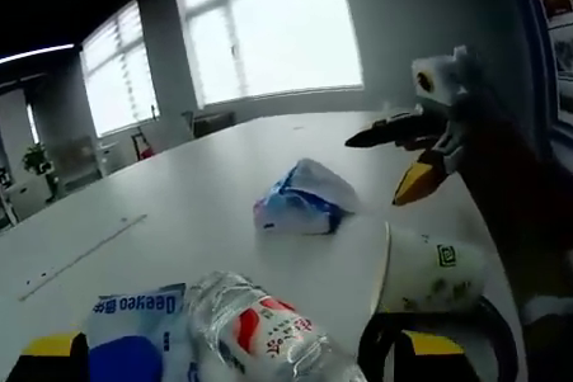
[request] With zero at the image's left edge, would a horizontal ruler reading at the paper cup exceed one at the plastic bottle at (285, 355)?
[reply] Yes
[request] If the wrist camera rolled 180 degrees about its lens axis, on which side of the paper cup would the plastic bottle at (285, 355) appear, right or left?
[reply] Right
